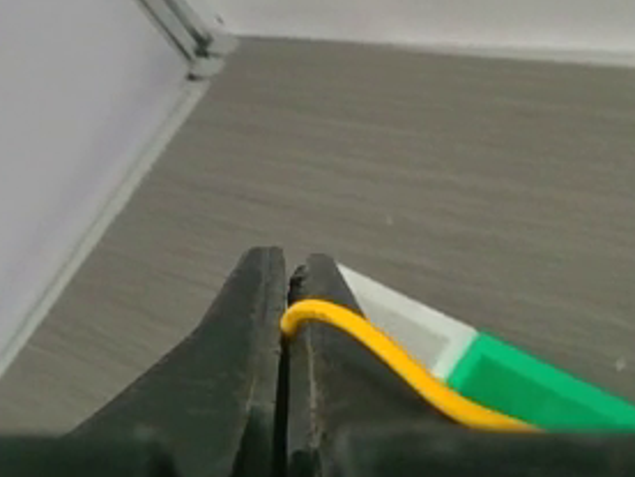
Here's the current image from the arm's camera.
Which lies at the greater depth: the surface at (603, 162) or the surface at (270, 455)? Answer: The surface at (603, 162).
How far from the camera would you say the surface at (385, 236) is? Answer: About 690 millimetres.
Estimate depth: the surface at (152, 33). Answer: About 966 millimetres.
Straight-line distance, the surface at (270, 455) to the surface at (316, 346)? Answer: About 27 millimetres.
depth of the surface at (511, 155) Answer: About 675 millimetres.
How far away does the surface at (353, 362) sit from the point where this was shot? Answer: About 99 millimetres.
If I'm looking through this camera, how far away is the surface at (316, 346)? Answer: About 104 millimetres.
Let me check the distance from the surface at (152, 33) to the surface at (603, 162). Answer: About 503 millimetres.
